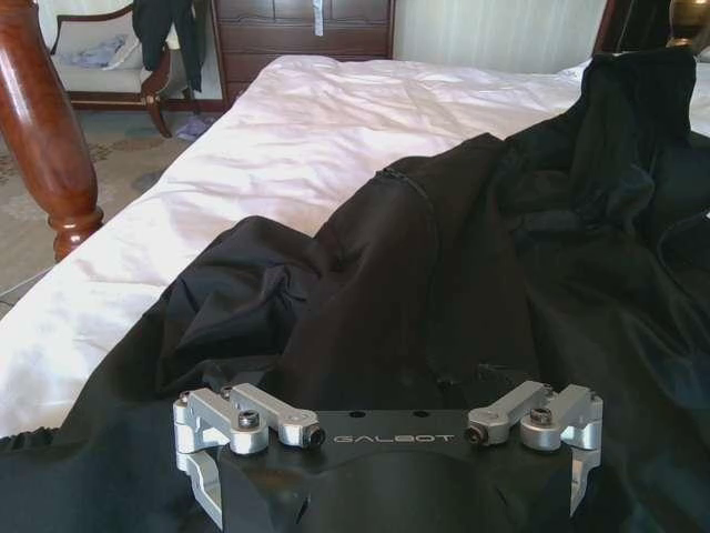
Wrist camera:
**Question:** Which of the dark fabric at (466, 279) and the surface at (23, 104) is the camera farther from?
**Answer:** the surface at (23, 104)

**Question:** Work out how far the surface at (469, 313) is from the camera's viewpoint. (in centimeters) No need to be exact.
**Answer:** 31 centimeters

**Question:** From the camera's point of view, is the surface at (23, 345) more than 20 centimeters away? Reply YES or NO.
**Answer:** YES

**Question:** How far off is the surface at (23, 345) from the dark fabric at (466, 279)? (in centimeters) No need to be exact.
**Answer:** 32 centimeters

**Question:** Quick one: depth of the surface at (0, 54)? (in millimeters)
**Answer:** 548 millimeters

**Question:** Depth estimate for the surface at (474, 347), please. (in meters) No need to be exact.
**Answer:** 0.28 meters

